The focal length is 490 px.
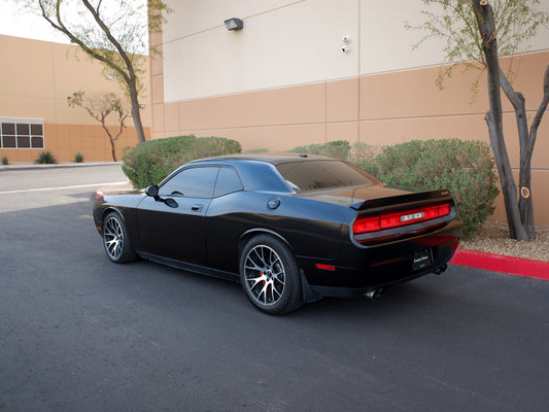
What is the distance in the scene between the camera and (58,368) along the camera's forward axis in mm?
3512

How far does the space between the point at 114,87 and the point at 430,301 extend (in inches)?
1580

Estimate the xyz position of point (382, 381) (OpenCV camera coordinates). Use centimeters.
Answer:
(72, 117, 324)

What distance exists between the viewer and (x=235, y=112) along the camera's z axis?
47.0 feet

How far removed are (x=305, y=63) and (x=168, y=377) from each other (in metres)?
10.1

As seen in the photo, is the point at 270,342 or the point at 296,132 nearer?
the point at 270,342

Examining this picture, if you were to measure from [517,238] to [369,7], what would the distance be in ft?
20.2

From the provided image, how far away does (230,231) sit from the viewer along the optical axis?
4865mm

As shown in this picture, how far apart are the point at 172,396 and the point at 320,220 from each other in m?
1.80

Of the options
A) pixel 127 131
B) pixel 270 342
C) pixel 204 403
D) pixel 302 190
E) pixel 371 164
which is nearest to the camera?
pixel 204 403

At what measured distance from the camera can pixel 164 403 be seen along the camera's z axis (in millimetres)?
3023

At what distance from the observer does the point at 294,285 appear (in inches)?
168

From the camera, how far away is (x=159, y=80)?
57.2ft

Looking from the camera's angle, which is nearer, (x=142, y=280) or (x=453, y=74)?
(x=142, y=280)

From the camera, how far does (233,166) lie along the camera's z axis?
5185 millimetres

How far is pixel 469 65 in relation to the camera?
26.3 ft

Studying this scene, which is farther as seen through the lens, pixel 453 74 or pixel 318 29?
pixel 318 29

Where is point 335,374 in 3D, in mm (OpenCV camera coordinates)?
(416, 1153, 3350)

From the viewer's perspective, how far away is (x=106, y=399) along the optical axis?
307 cm

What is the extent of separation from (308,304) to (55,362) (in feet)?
7.45

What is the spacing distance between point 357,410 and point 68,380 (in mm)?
1925

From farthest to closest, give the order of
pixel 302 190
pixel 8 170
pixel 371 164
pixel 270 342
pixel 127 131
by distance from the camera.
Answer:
pixel 127 131 → pixel 8 170 → pixel 371 164 → pixel 302 190 → pixel 270 342

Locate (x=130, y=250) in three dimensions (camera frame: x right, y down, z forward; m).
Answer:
(-1.83, 0.57, 6.28)
